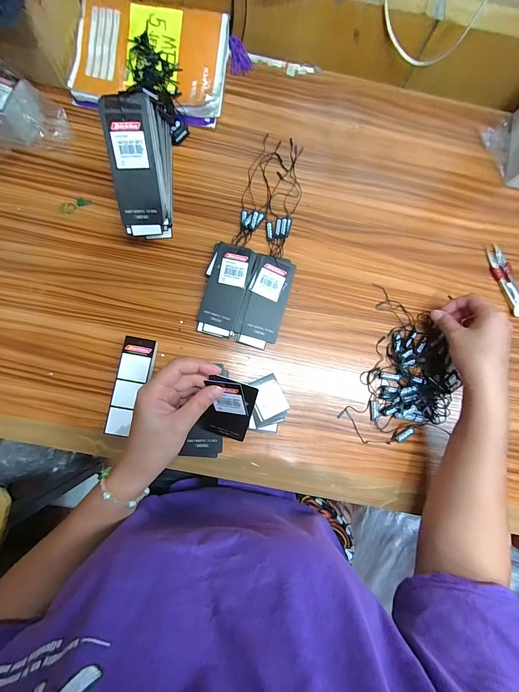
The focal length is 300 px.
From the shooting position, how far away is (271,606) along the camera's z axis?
0.196 m

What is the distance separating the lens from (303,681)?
0.158 metres

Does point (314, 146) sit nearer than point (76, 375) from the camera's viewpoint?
No

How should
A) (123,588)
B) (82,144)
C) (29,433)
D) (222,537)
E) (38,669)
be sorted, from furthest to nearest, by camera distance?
(82,144) → (29,433) → (222,537) → (123,588) → (38,669)

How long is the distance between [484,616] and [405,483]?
0.505 ft

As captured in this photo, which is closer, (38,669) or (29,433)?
(38,669)

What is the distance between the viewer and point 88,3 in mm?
425

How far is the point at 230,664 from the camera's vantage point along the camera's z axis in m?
0.170

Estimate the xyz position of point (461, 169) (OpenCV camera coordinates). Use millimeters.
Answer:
(299, -259, 462)

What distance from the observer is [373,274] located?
0.430 metres

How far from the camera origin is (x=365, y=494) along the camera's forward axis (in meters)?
0.382

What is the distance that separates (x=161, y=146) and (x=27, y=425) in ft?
1.235

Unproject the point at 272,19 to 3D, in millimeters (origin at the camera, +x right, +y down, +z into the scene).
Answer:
(17, -457, 442)

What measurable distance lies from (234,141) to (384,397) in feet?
1.378

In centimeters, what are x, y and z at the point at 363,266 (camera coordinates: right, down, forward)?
(14.7, -11.1, 43.0)

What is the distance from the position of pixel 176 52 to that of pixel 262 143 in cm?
17.2

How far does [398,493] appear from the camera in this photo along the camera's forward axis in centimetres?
38.3

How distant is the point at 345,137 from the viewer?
457 millimetres

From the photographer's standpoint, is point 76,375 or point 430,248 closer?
point 76,375

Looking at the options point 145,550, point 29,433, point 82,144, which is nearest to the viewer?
point 145,550

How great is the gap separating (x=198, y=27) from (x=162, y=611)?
67.5 centimetres

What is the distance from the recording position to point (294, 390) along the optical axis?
15.53 inches

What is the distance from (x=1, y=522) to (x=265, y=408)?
1.142 ft
